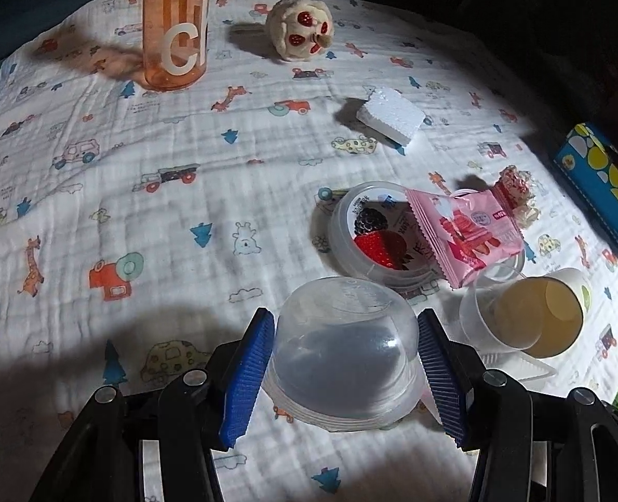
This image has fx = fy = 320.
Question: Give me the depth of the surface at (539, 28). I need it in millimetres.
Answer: Roughly 477 millimetres.

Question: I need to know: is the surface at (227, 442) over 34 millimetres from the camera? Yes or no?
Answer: yes

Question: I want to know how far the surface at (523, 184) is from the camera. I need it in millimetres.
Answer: About 250 millimetres.

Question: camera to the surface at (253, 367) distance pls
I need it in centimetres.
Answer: Approximately 9.6 centimetres.

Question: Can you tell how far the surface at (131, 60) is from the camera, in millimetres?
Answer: Roughly 304 millimetres from the viewpoint.

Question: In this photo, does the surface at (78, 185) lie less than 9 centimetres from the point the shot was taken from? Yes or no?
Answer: no

